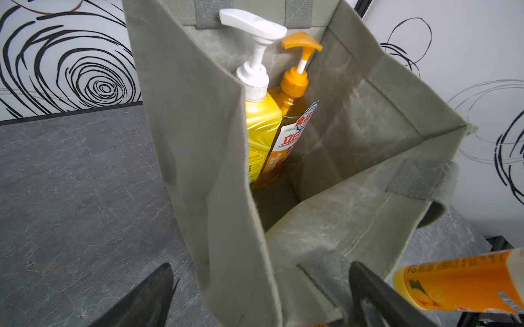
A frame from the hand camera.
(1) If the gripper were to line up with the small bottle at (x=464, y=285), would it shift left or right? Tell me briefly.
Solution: Relative to the end effector, the small bottle at (x=464, y=285) falls on the right.
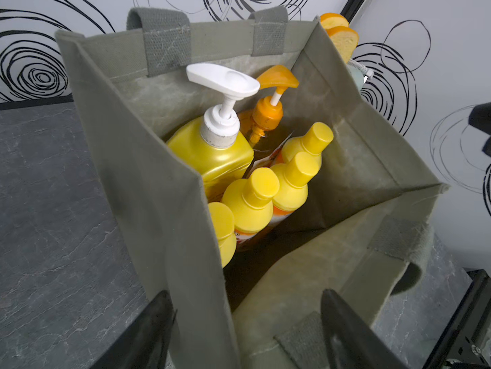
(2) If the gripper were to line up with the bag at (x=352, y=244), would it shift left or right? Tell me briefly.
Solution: Relative to the end effector, the bag at (x=352, y=244) falls on the right.
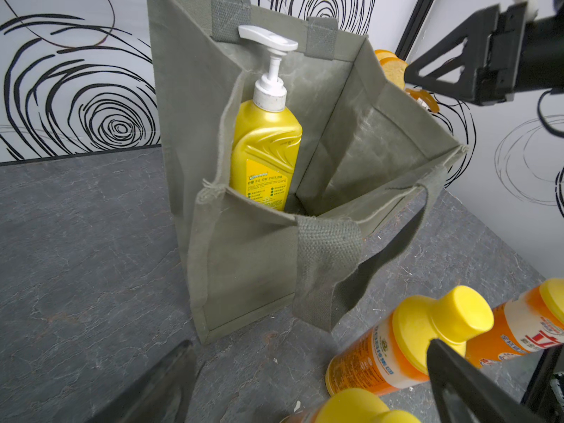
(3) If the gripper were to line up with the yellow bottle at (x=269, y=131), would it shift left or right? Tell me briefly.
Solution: Relative to the end effector, the yellow bottle at (x=269, y=131) falls on the left.
